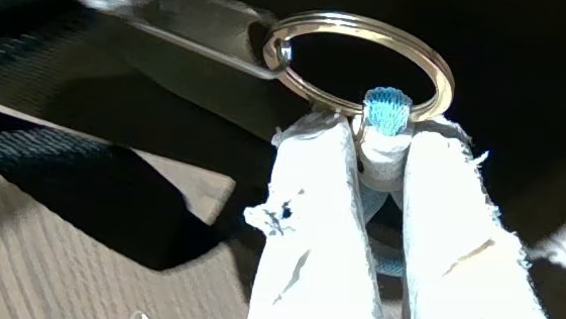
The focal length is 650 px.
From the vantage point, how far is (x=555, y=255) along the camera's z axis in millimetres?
211

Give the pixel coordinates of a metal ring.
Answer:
[358, 66]

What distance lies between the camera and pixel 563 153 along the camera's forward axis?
214mm

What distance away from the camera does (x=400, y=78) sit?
12.9 cm

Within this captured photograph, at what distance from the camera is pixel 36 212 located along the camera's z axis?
1.116 ft

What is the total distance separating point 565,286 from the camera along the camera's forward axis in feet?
0.678

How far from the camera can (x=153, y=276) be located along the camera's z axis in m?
0.295
